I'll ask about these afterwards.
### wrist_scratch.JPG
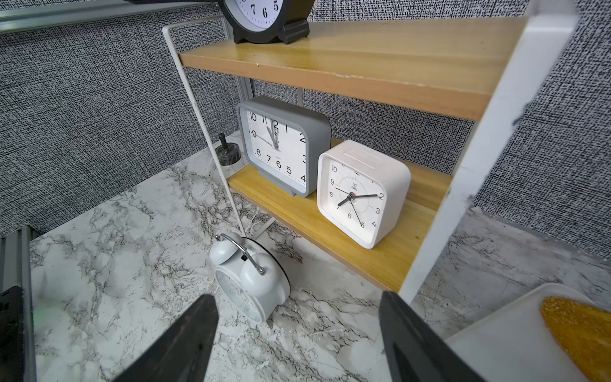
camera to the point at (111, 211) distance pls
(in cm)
About 58.2 centimetres.
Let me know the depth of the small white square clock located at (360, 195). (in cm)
About 21.9 centimetres.
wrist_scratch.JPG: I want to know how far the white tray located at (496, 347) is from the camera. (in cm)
About 29.0 centimetres.
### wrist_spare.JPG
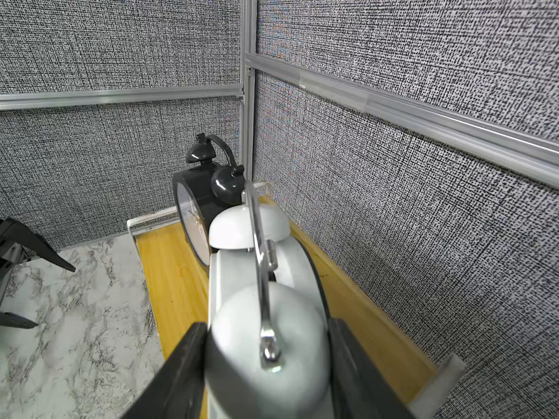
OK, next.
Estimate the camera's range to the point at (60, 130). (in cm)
About 58.9 centimetres.
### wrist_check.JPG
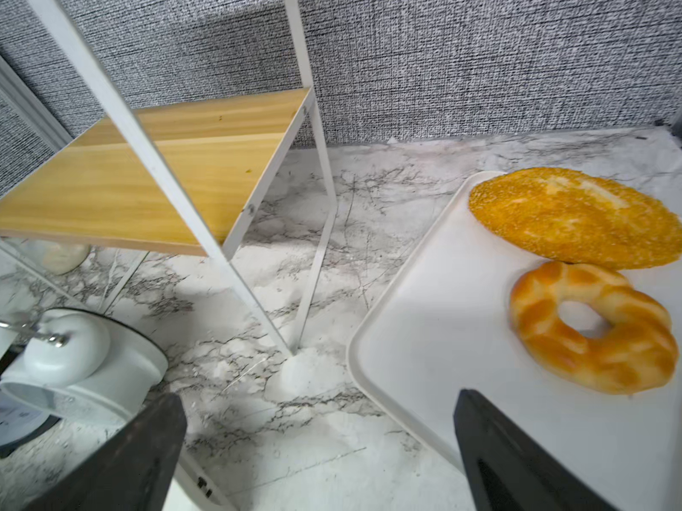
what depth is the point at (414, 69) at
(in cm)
About 43.6 centimetres.
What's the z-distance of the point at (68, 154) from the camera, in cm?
About 30.0 centimetres.
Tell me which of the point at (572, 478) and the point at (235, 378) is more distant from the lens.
The point at (235, 378).
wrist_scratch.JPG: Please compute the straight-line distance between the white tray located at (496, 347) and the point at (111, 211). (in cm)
About 84.2 centimetres.
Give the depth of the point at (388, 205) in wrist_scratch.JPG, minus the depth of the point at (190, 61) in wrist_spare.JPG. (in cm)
-46.1 centimetres.
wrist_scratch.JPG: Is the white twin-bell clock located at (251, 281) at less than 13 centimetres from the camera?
No.
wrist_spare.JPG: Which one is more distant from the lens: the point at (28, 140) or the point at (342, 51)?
The point at (28, 140).
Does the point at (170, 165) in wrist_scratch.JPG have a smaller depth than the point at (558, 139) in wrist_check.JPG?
No.
